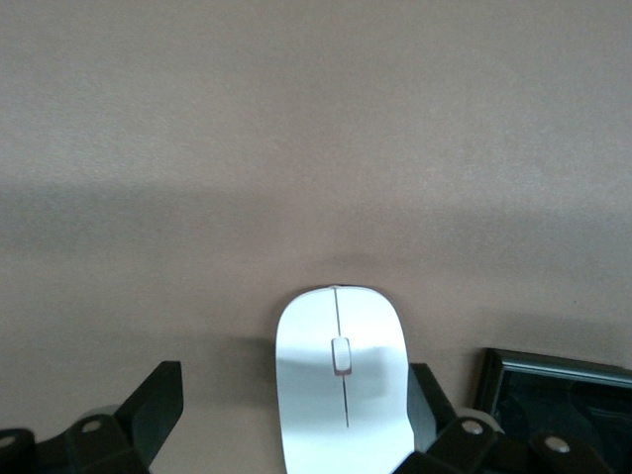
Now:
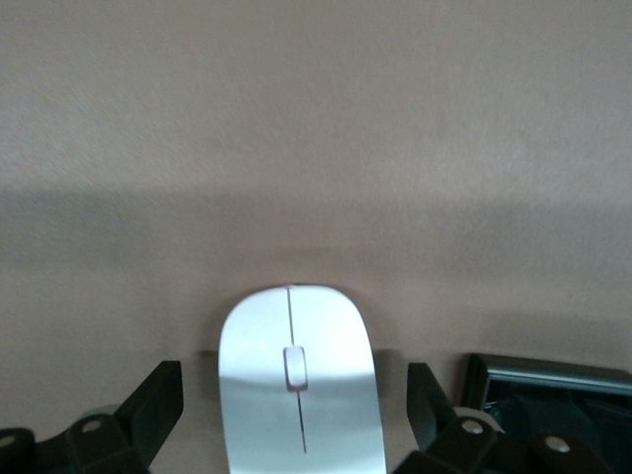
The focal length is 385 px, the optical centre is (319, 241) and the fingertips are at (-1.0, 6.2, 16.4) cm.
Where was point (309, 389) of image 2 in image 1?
[352, 373]
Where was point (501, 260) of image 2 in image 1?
[516, 269]
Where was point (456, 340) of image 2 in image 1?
[474, 337]
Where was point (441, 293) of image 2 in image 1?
[463, 295]
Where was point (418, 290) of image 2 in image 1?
[443, 292]
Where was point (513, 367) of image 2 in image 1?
[524, 361]
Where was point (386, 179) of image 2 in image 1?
[419, 196]
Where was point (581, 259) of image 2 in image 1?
[586, 270]
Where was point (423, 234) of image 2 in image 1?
[449, 244]
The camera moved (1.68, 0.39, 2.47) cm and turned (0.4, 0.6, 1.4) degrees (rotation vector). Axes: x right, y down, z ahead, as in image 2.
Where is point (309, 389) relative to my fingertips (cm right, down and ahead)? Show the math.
Match in image 1: (352, 373)
Lens distortion: small
With the camera's turn undone = (352, 373) rotated by (-0.4, -0.6, -1.4) degrees = (351, 375)
Parallax in x = 351 - 309 = 42 px
Pixels from centre = 351 - 319 = 32 px
Depth = (focal length * move right - pixels from centre * move ahead) / parallax = (385 * 1.68 - 32 * 2.47) / 42 = (646.8 - 79.04) / 42 = 567.76 / 42 = 13.5 cm
Right of the camera = (x - centre x) * depth / focal length = (309 - 319) * 13.5 / 385 = -0.4 cm
Down from the camera = (y - centre y) * depth / focal length = (389 - 241) * 13.5 / 385 = 5.2 cm
From the fingertips = (right, down, depth) - fingertips = (-0.4, 5.2, 13.5) - (-1.0, 6.2, 16.4) = (0.6, -1.0, -2.9) cm
Would closing now pinch that exact spot? maybe
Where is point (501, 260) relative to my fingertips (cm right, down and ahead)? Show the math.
Match in image 1: (516, 269)
Lens distortion: small
With the camera's turn undone = (516, 269) rotated by (-0.4, -0.6, -1.4) degrees = (512, 267)
Parallax in x = 512 - 501 = 11 px
Pixels from centre = 512 - 319 = 193 px
Depth = (focal length * move right - pixels from centre * move ahead) / parallax = (385 * 1.68 - 193 * 2.47) / 11 = (646.8 - 476.71) / 11 = 170.09 / 11 = 15.5 cm
Right of the camera = (x - centre x) * depth / focal length = (501 - 319) * 15.5 / 385 = 7.3 cm
Down from the camera = (y - centre y) * depth / focal length = (260 - 241) * 15.5 / 385 = 0.8 cm
From the fingertips = (right, down, depth) - fingertips = (7.3, 0.8, 15.5) - (-1.0, 6.2, 16.4) = (8.3, -5.4, -0.9) cm
Would closing now pinch that exact spot? no
